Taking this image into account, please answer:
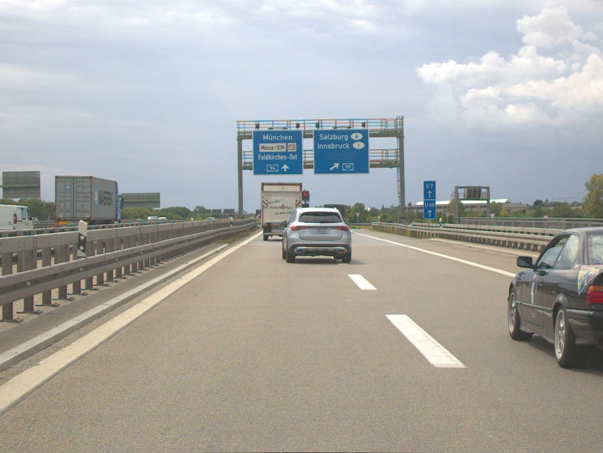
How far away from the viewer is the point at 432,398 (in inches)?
405

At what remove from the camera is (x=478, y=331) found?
15.8 metres

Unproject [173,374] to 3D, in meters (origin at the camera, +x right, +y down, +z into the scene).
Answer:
(-1.16, 1.33, 11.67)

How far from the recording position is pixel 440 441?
8472mm

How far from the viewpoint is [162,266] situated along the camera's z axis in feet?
99.5

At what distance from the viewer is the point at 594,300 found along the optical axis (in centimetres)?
1083

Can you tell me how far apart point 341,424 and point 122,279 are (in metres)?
16.5

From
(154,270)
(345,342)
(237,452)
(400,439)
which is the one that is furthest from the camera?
(154,270)

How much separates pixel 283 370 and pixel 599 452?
4366 mm

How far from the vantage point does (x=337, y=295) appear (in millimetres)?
22065

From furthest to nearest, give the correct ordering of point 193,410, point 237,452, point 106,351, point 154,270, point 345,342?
point 154,270 → point 345,342 → point 106,351 → point 193,410 → point 237,452

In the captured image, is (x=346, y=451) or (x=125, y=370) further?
(x=125, y=370)

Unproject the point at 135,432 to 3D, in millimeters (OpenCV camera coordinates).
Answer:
(-1111, 1375, 8675)

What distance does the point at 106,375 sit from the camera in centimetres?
1150

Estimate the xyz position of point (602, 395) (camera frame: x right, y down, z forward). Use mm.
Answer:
(2458, 1368, 10560)

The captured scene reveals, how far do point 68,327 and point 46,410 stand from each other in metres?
5.83

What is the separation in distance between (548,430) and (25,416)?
370cm

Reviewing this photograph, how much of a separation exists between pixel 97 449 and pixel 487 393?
3774mm

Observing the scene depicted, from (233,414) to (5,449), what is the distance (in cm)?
192

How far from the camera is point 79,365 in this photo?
1220cm

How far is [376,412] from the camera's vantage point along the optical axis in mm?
9561

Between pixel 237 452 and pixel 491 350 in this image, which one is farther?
pixel 491 350

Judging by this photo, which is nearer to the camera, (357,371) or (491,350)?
(357,371)
